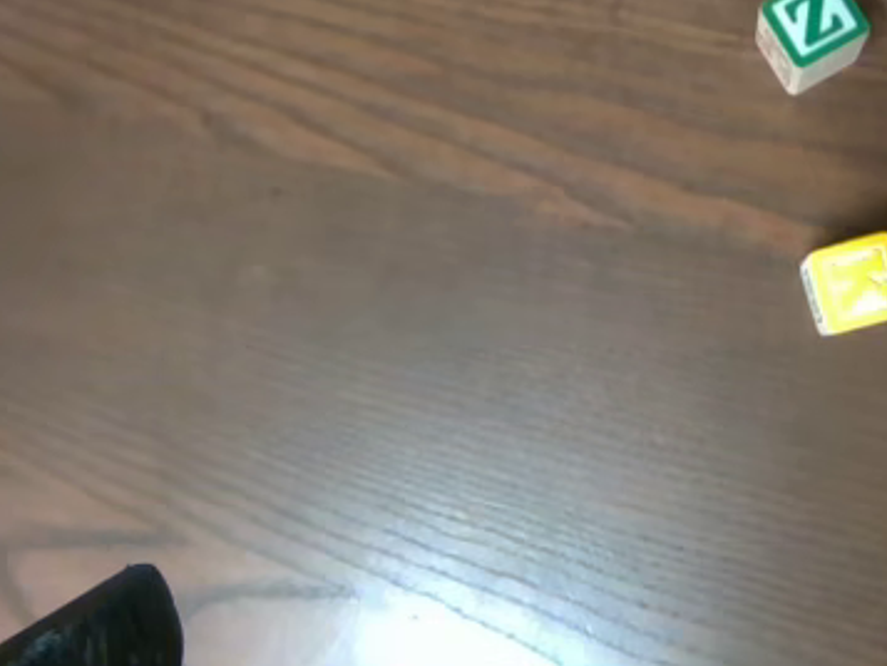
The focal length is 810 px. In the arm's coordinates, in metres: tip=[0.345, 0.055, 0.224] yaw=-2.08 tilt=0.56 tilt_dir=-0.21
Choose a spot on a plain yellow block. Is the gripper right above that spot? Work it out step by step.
Plain yellow block: at (855, 282)
Where the gripper would land: (662, 459)
Offset right in the picture: about 0.070 m
Offset up in the picture: about 0.067 m
Picture right, in the arm's axes = (cos(yaw), sin(yaw)) = (cos(-2.08), sin(-2.08)) = (-0.487, -0.873)
Picture up, in the arm's axes = (-sin(yaw), cos(yaw)) = (0.873, -0.487)
Move = offset right * picture right + offset up * picture up = 0.070 * (-0.487, -0.873) + 0.067 * (0.873, -0.487) = (0.024, -0.094) m
Target = tip + move = (0.345, 0.055) + (0.024, -0.094) = (0.369, -0.039) m
Length of the move = sqrt(0.024^2 + (-0.094)^2) = 0.097 m
Lined up (within 0.02 m)? 0.097 >= 0.02, so no
